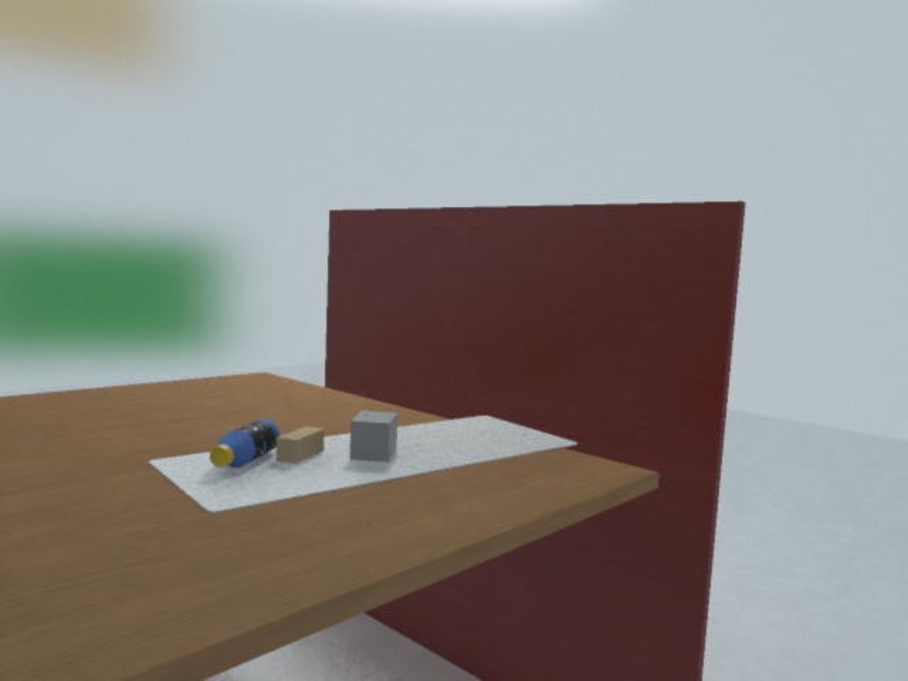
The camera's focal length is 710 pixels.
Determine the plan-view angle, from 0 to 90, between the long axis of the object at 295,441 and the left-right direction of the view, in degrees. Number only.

70

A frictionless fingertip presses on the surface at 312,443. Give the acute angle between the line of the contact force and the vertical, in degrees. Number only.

89

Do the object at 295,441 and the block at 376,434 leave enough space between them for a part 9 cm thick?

Nope.

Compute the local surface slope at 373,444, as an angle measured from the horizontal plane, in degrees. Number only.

90

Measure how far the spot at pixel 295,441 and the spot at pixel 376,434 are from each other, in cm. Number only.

12

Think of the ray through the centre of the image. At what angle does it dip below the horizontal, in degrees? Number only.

6

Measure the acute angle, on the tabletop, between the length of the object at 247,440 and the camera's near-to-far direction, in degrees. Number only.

12

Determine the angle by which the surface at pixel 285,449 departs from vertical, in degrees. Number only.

0

